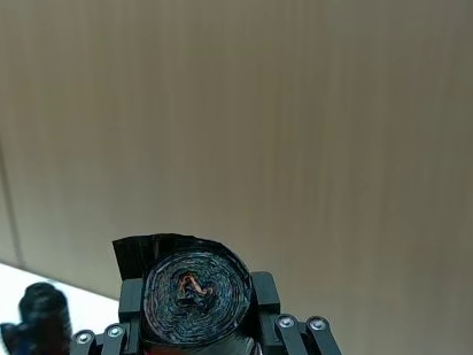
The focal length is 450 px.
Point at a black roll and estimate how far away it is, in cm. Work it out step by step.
Pixel: (198, 342)
Edge pixels: (143, 317), (250, 304)
Span in the image = √((250 - 143)² + (317 - 304)²) = 108 px
True span ≈ 3.4 cm
Depth = focal length · true span / span in the image = 450 · 3.4 / 108 = 14.2 cm
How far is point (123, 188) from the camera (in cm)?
53.5
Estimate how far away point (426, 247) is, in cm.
38.7
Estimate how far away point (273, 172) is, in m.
0.436
